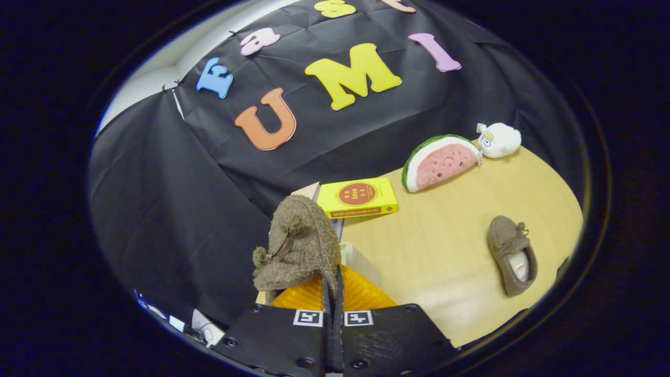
distance camera to the yellow book seen at (359, 198)	54.6 centimetres
shallower of the watermelon plush seen at (439, 162) and the light wooden table seen at (445, 251)	The light wooden table
the light wooden table seen at (445, 251) to the yellow book seen at (359, 198) straight line	32.6 centimetres
greater camera distance (point (263, 168), point (276, 203))	Point (276, 203)
camera range to point (308, 165)	85.1 centimetres
